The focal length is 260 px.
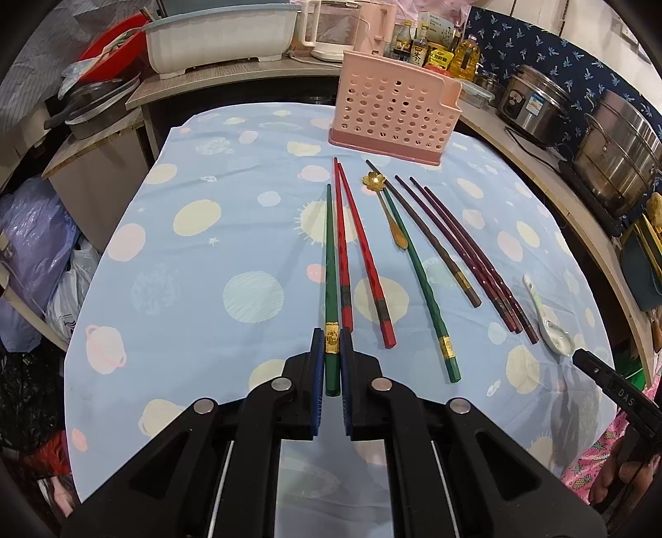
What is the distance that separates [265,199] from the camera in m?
0.26

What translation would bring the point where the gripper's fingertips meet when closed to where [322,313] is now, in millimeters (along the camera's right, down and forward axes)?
(-7, 0, 62)

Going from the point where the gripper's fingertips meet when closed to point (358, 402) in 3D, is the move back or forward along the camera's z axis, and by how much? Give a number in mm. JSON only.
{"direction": "back", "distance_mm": 61}

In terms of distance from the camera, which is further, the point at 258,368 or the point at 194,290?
the point at 194,290

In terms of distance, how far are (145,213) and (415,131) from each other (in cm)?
37.1

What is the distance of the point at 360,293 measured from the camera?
0.685 feet

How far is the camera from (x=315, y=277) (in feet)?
0.69

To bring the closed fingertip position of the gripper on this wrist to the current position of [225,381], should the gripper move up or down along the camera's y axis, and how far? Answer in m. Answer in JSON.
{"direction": "down", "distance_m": 0.042}

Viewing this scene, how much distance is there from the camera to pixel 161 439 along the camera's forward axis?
0.04 metres

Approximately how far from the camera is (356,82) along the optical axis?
27.2 cm

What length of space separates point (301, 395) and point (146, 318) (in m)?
0.17

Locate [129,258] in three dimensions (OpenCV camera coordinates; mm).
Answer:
(-195, -11, 190)

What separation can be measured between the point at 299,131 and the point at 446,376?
0.38 m

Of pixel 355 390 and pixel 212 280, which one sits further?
pixel 212 280

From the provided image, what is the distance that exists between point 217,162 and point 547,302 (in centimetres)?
46.4

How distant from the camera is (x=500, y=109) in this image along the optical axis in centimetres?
62.7

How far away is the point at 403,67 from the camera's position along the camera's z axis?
0.24 meters

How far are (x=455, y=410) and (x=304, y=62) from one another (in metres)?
0.75

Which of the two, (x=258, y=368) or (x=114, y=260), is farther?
(x=114, y=260)

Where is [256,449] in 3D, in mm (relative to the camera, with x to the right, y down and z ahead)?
(-17, 42, 46)

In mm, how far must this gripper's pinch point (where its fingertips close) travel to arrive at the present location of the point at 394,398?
67

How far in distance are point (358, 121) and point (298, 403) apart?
1.179ft

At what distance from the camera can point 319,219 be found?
250 mm

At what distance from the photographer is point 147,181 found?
254mm

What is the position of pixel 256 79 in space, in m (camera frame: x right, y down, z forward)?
(-0.173, -0.436, 0.448)

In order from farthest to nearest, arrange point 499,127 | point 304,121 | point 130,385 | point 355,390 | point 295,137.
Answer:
point 499,127 → point 304,121 → point 295,137 → point 130,385 → point 355,390

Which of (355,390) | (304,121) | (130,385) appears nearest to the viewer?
(355,390)
